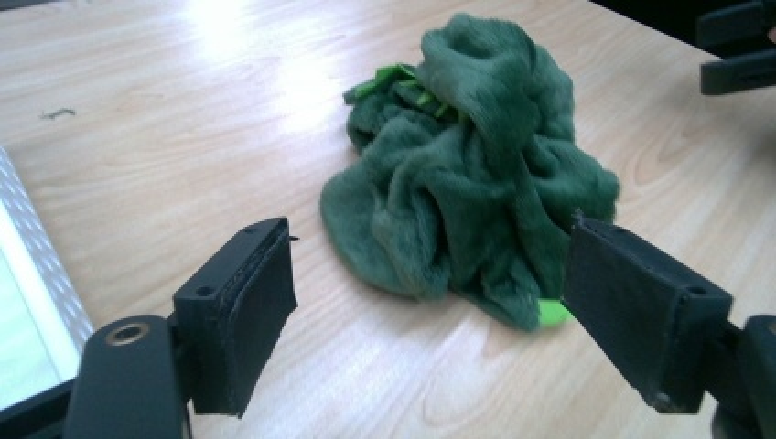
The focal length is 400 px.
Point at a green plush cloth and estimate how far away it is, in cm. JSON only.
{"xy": [462, 191], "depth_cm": 15.7}
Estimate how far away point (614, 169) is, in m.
0.281
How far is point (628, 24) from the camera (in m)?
0.444
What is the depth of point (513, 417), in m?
0.171
